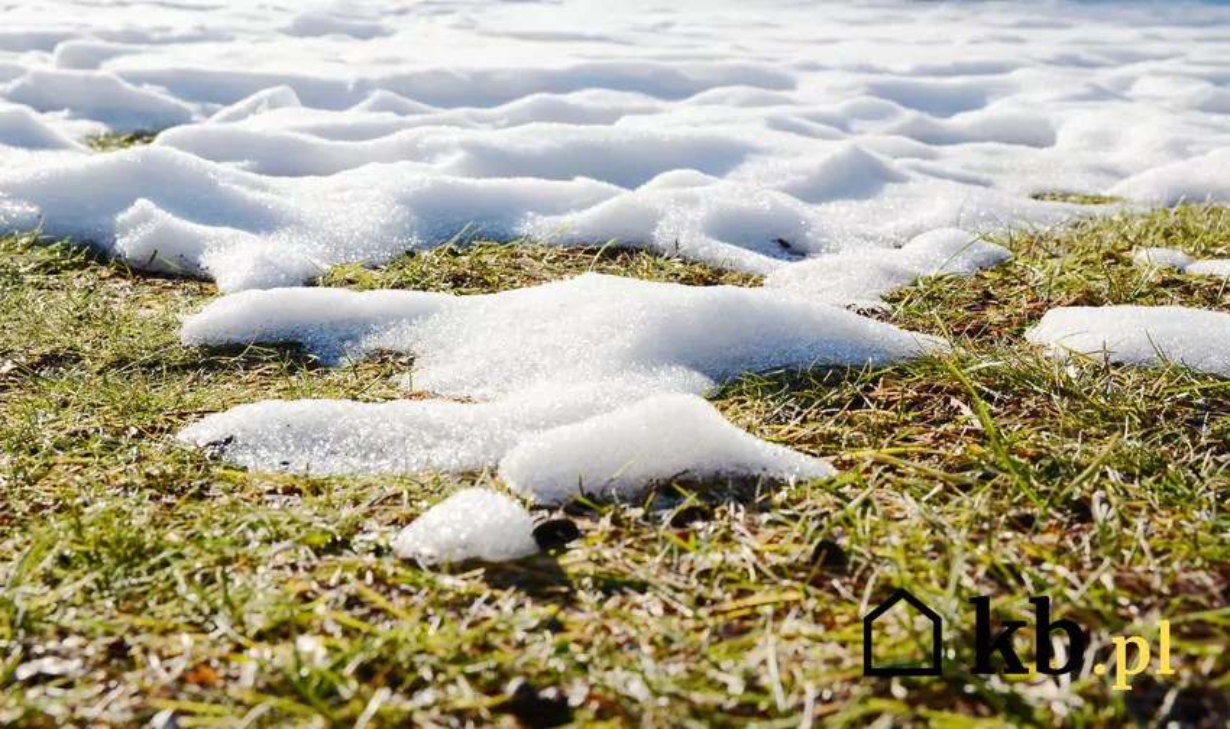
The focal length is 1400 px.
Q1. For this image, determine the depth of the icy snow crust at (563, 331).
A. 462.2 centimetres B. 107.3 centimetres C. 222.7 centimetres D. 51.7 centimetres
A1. B

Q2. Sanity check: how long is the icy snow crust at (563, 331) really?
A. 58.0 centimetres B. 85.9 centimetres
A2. A

